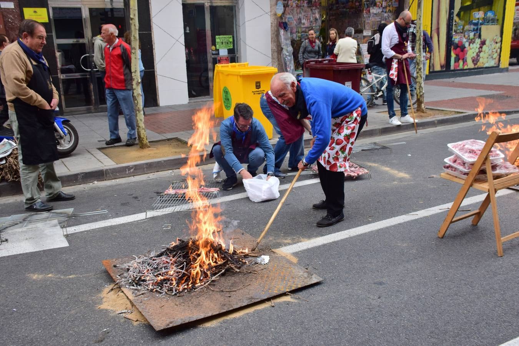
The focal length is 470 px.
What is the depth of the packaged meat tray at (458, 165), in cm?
426.6
